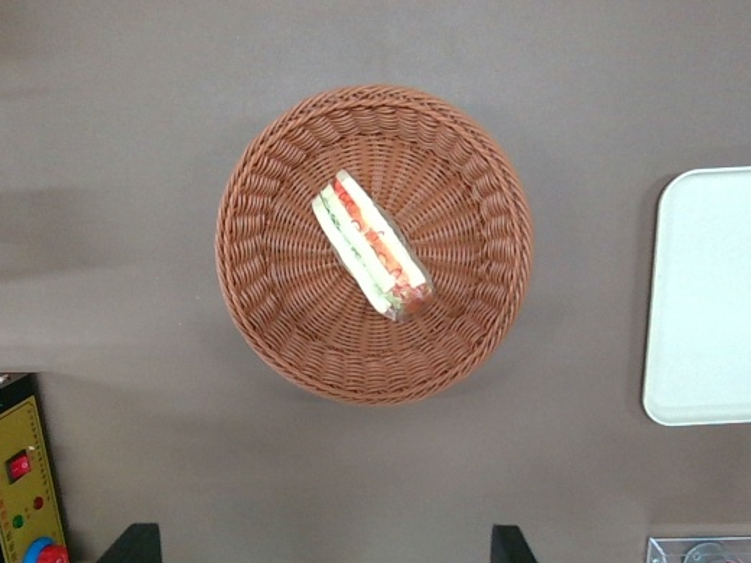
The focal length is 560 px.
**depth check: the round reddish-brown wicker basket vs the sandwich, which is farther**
The round reddish-brown wicker basket is more distant.

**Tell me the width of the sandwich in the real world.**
That'd be about 5.3cm.

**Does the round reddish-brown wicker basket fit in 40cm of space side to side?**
Yep

